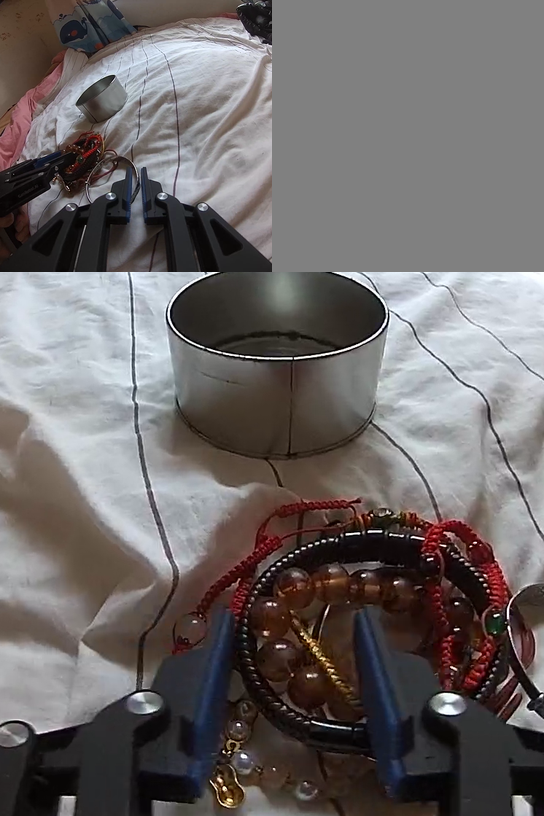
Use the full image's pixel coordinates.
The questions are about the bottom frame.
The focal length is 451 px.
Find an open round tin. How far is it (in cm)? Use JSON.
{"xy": [278, 359], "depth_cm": 15.5}
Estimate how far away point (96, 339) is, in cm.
21.3
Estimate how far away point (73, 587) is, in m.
0.130
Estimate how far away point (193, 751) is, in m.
0.068
